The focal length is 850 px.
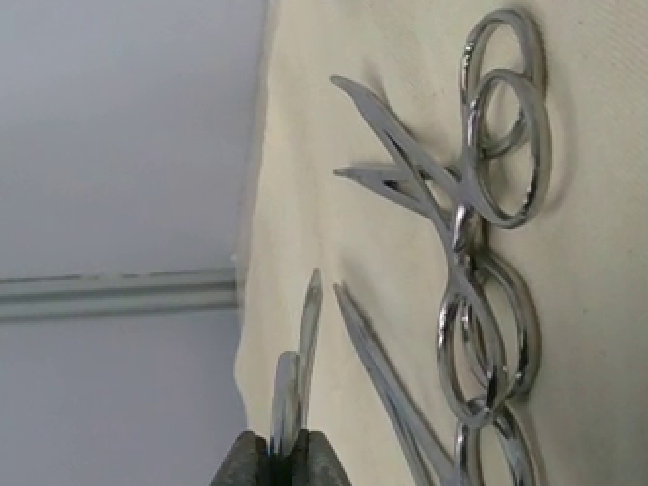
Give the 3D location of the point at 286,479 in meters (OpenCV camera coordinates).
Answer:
(-0.005, 0.033, 0.116)

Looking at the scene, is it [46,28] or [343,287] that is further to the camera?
[46,28]

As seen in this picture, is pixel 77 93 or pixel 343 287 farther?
pixel 77 93

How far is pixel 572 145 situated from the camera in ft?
0.40

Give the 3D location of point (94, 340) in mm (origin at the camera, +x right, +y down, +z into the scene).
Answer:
(-208, 89, 763)

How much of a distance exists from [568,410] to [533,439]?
1.5 cm

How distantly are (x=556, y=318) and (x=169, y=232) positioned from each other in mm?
588

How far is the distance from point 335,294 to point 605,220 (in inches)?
6.80

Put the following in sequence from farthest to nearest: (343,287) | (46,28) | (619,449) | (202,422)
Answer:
1. (202,422)
2. (46,28)
3. (343,287)
4. (619,449)

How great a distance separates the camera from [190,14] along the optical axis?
0.45 meters

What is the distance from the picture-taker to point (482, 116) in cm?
14.7

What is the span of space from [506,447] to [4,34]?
38.8 cm

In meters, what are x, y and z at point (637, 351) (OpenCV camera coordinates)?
(0.040, 0.014, 0.106)

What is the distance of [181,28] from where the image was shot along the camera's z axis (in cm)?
45.7

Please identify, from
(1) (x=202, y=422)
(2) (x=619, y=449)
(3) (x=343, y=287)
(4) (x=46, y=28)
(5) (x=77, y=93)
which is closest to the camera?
(2) (x=619, y=449)

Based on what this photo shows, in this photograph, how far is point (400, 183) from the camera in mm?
202

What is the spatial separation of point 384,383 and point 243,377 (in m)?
0.39

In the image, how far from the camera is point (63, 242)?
68.7cm

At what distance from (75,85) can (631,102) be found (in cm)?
43.1

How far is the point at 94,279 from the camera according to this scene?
0.76 metres

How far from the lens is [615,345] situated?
11.1cm

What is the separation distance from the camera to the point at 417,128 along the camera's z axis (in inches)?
7.44
